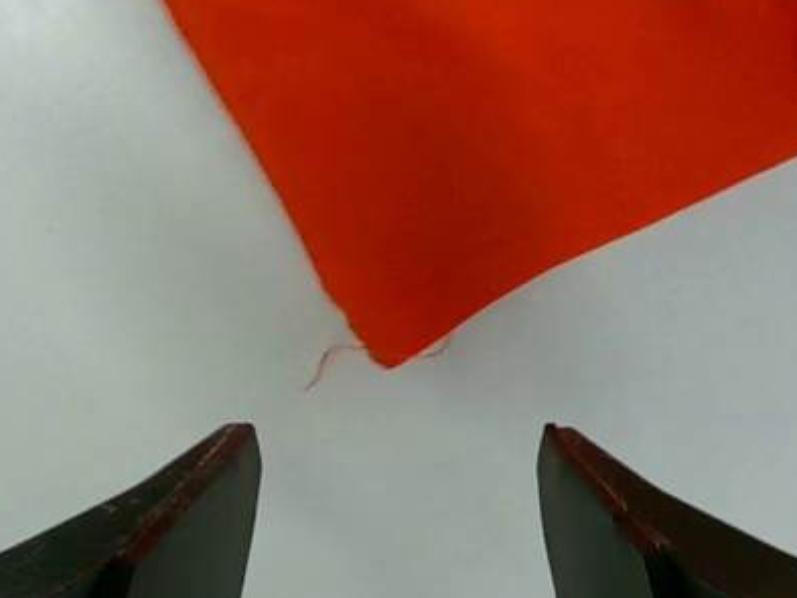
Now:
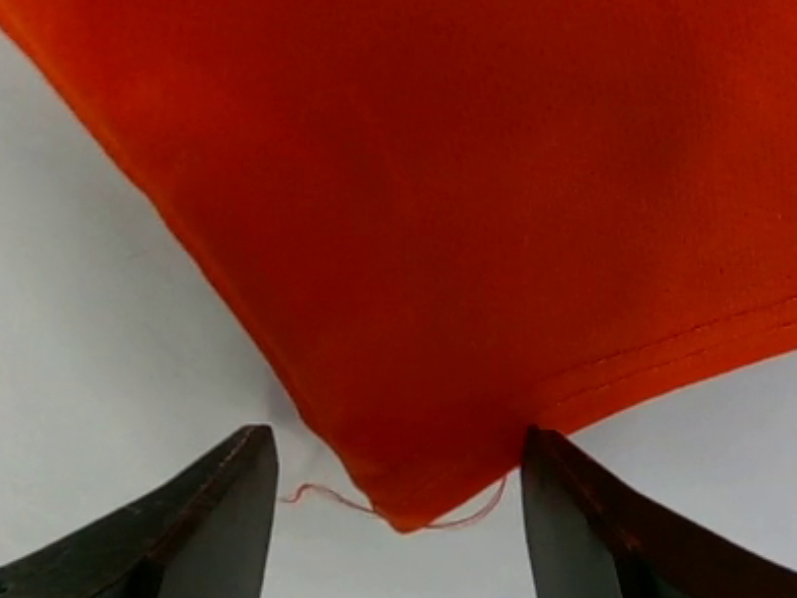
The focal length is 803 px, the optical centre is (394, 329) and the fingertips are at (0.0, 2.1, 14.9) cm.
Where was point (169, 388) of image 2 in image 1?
[238, 271]
